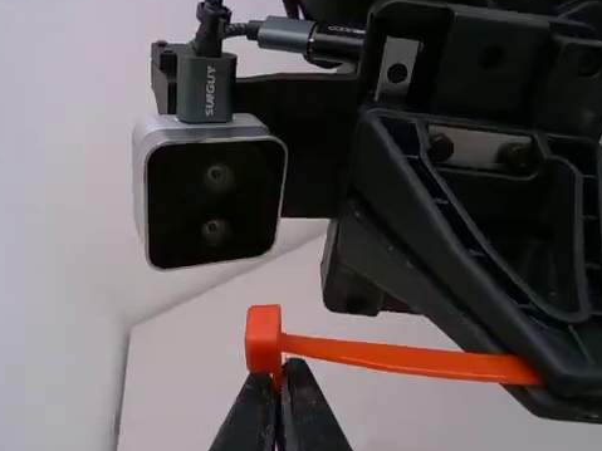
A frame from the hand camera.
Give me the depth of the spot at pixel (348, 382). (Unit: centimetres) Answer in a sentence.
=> The z-distance from the camera to the spot at pixel (348, 382) is 64.3 cm.
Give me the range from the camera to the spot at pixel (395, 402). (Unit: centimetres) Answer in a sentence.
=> The distance between the lens and the spot at pixel (395, 402) is 59.2 cm.
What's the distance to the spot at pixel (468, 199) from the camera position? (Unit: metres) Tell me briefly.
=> The spot at pixel (468, 199) sits 0.132 m from the camera.
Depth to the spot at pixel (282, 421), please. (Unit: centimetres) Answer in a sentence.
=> The spot at pixel (282, 421) has a depth from the camera of 7.9 cm.
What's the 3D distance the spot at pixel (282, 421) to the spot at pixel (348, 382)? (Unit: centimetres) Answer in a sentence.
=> The distance separating the spot at pixel (282, 421) and the spot at pixel (348, 382) is roughly 59.3 cm.
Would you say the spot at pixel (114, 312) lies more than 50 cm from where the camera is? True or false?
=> true
